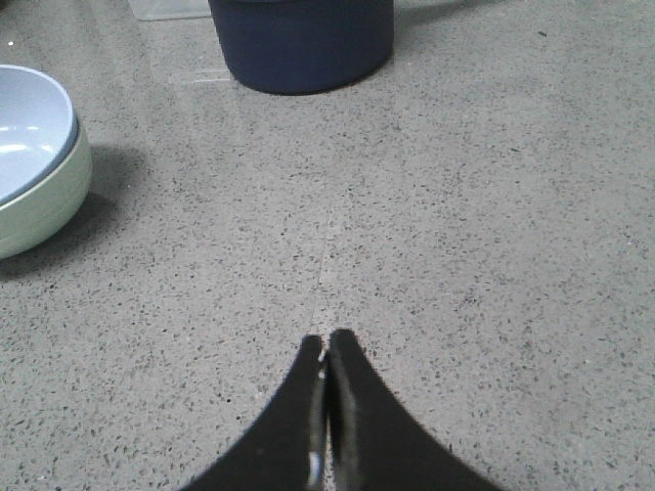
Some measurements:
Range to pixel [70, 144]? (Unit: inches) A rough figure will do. 12 in
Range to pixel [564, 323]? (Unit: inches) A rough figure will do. 10 in
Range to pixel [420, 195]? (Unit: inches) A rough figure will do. 13 in
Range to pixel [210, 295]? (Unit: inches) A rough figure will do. 11 in
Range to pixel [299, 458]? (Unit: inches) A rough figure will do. 3 in
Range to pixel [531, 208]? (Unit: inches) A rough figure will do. 12 in
